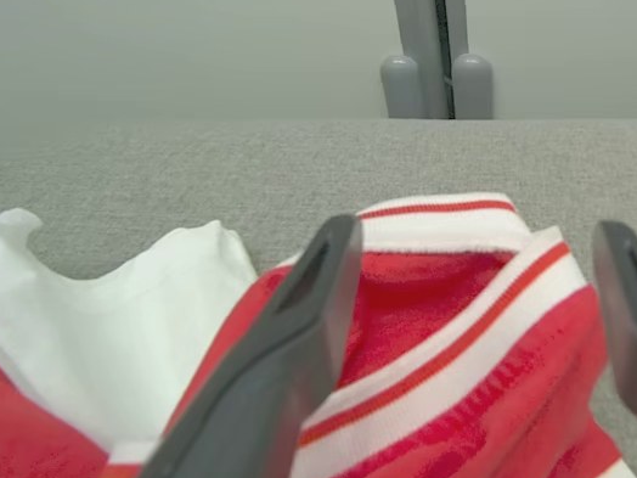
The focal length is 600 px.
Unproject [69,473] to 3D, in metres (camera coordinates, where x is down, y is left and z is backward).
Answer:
(0.049, 0.051, -0.144)

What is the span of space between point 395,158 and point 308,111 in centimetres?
37.9

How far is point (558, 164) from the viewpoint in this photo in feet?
0.83

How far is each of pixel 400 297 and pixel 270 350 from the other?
0.209 ft

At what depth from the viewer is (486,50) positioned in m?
0.53

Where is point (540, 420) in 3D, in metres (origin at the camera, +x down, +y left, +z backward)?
(0.038, -0.045, -0.118)

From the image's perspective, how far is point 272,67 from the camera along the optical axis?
0.62 m

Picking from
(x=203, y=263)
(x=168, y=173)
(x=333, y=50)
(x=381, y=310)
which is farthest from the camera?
(x=333, y=50)

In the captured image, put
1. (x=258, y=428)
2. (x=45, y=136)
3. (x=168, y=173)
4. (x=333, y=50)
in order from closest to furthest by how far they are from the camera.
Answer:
(x=258, y=428)
(x=168, y=173)
(x=45, y=136)
(x=333, y=50)

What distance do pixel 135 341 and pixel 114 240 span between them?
0.07 meters

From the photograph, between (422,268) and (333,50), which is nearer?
(422,268)

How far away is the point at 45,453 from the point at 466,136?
0.705 feet

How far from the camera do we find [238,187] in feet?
0.95

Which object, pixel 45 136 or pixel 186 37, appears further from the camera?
pixel 186 37

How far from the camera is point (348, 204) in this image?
0.26 metres

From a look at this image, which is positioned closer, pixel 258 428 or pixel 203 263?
pixel 258 428

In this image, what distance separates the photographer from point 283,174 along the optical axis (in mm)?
292

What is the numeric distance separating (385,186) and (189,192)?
9.1 centimetres

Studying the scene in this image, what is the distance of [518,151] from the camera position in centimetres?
26.8

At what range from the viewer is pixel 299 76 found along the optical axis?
0.62 metres

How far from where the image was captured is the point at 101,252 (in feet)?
0.89

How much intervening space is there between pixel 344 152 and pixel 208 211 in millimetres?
69

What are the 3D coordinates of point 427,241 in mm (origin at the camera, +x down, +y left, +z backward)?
(0, -25, -138)
